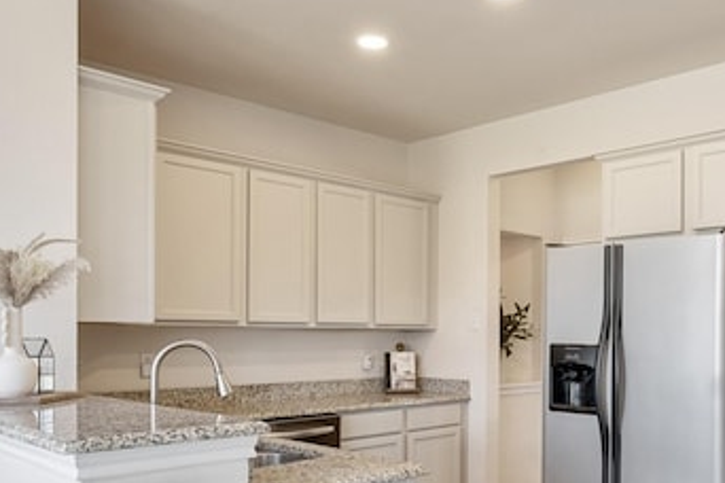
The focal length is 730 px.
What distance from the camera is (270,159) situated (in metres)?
4.55

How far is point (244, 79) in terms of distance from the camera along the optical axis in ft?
13.9

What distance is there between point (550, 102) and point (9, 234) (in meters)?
2.94

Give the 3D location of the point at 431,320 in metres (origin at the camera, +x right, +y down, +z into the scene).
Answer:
(0.49, 0.56, 5.07)

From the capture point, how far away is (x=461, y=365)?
4872 mm

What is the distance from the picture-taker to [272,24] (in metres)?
3.42

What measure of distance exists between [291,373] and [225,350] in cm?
48

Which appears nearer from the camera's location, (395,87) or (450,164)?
(395,87)

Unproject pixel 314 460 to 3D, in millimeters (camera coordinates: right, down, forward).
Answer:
(-142, 677, 2255)

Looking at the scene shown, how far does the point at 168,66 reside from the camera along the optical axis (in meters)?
4.08

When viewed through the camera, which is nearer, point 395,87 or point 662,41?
point 662,41

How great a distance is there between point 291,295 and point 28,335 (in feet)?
6.37

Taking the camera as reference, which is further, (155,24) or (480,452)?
(480,452)

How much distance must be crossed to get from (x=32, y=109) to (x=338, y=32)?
136 centimetres

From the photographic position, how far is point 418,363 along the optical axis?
5.18 m

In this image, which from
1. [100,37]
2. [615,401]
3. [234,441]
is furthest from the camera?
[100,37]

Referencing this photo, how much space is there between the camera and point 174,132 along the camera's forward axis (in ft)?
14.4

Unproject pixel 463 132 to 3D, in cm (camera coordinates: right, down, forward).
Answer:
(70, -75, 503)

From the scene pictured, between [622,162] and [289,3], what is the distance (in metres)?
1.92

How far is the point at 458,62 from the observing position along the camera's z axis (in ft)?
12.3

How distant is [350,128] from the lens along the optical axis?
5.15 m

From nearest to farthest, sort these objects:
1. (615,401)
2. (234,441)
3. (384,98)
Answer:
(234,441), (615,401), (384,98)

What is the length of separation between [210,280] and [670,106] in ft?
8.61
